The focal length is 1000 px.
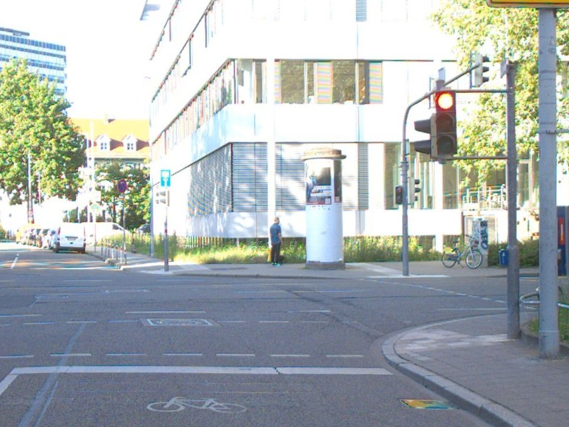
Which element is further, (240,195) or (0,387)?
(240,195)

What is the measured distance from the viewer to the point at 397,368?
1189cm

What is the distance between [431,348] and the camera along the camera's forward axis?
1323 cm

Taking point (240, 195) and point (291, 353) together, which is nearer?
point (291, 353)

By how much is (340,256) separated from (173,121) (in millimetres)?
39475

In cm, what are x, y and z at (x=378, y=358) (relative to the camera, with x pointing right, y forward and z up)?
(116, 1261, -172)

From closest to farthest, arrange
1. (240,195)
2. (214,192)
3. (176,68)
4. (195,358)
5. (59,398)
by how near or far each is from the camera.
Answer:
(59,398) → (195,358) → (240,195) → (214,192) → (176,68)

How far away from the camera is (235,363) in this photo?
11805 millimetres

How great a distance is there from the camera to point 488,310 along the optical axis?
61.7ft

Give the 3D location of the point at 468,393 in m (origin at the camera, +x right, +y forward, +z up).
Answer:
(1.75, 9.72, -1.63)

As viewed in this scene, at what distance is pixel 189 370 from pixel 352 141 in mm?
37685

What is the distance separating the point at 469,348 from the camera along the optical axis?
1295cm

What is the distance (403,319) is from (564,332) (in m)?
5.18

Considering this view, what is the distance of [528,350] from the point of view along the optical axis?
1214 cm

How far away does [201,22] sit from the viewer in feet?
190

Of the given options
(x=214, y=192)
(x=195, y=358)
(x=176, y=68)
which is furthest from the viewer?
(x=176, y=68)

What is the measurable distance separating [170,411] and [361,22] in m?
41.3

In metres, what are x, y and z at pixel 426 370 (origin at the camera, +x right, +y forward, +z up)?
(1.58, 11.34, -1.67)

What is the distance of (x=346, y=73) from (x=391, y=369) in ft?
141

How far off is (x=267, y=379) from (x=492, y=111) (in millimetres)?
30391

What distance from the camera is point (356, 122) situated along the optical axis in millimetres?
48213

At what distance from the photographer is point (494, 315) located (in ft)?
58.7

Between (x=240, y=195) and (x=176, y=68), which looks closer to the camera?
(x=240, y=195)
